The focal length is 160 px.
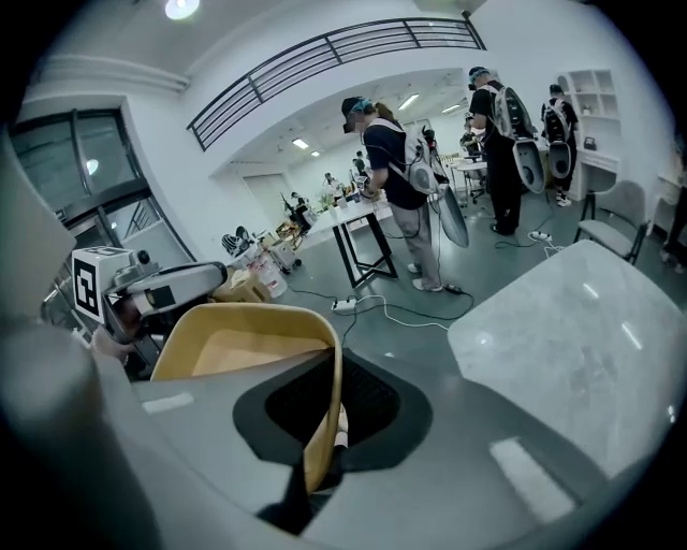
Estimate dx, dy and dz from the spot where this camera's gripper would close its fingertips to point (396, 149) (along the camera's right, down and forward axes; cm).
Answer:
(30.7, -69.4, 61.3)

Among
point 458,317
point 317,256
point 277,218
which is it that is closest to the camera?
point 458,317

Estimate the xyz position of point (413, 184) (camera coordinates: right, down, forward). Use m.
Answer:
(0.401, -0.472, 0.780)

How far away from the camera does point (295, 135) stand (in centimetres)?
335.0

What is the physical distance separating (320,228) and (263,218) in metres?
3.505

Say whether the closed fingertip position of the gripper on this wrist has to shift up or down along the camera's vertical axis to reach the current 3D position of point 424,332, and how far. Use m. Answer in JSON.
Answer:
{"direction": "down", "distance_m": 0.360}

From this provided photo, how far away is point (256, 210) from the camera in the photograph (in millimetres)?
3797

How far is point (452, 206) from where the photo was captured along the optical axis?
848 mm

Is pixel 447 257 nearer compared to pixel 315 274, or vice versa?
pixel 447 257

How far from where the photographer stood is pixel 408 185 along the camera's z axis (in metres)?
0.821

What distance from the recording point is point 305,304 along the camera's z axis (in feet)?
6.007

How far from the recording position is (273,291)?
2.220 meters

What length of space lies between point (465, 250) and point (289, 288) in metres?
2.234

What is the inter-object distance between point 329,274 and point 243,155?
3.334 m

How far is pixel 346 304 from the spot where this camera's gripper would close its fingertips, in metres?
1.411

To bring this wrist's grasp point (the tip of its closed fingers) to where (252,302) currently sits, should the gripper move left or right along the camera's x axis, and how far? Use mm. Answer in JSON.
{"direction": "left", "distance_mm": 1196}

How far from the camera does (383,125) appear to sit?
702mm

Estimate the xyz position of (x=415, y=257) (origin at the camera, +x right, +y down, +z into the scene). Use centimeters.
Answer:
(56.7, -10.2, 114.7)

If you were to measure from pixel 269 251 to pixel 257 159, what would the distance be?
3.310 m

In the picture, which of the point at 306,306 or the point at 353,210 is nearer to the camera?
the point at 353,210

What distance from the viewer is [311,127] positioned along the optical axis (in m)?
3.200

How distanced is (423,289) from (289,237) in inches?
153.96

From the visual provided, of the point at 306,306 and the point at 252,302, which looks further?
the point at 252,302

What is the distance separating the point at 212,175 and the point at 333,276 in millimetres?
3265

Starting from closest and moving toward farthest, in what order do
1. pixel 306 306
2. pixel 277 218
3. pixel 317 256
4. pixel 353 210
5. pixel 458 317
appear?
pixel 458 317 → pixel 353 210 → pixel 306 306 → pixel 317 256 → pixel 277 218

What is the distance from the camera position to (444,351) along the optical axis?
81.7cm

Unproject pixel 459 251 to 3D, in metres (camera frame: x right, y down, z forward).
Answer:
(1.177, -0.186, 1.381)
